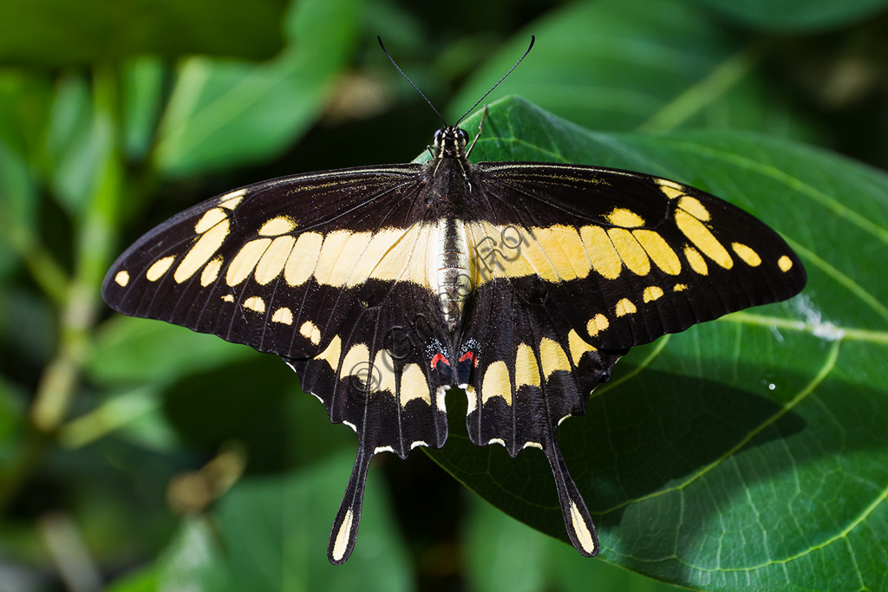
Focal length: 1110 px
Question: please estimate depth for the butterfly at [453, 291]
Answer: 17.8 cm

Question: Distance from the point at [656, 154] to the butterfly at [453, 291]?
Answer: 3.9 cm

Question: What depth would a depth sensor at the camera report for the point at [845, 350]?
Answer: 16.9 cm

Question: Depth estimate for the point at [656, 154], please.
Answer: 17.8 cm

Question: Can you tell how far the point at [856, 221] is from the camera?
Answer: 17.9 cm

